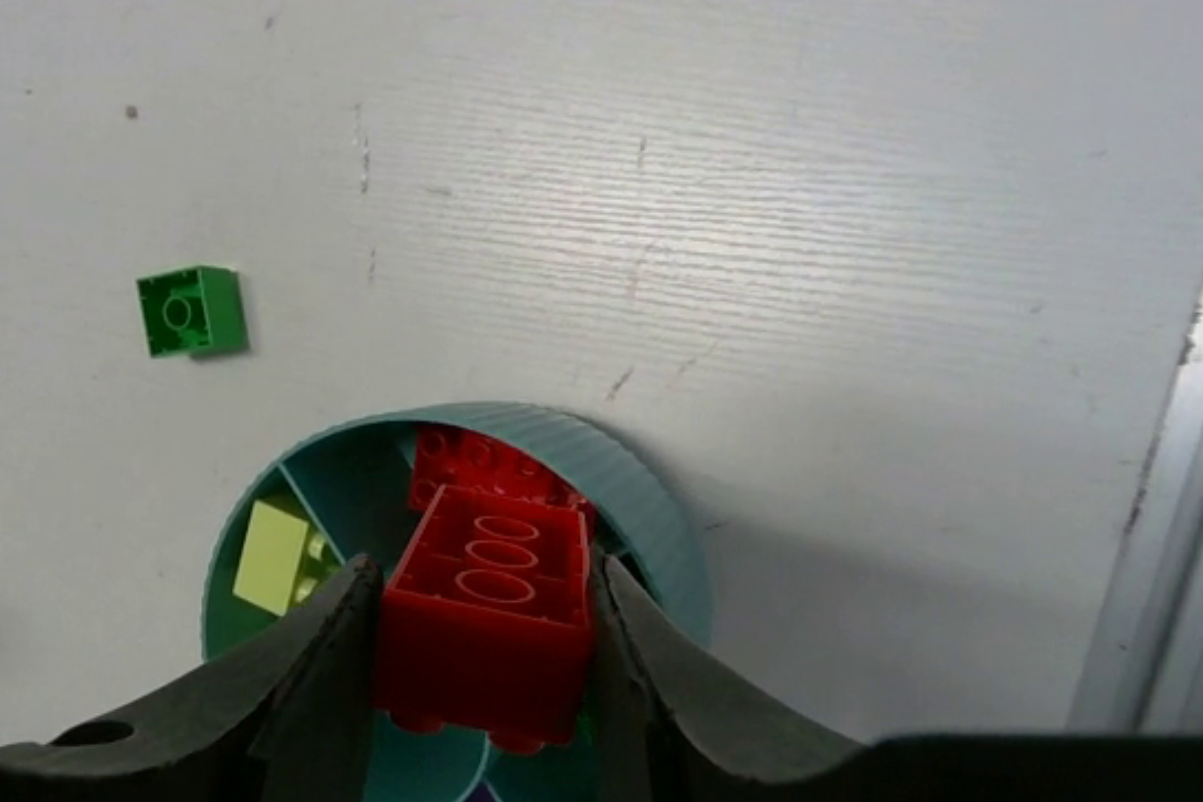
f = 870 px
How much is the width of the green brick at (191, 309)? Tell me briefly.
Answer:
Just about 38 millimeters.
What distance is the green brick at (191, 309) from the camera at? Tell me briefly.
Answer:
339 millimeters or so.
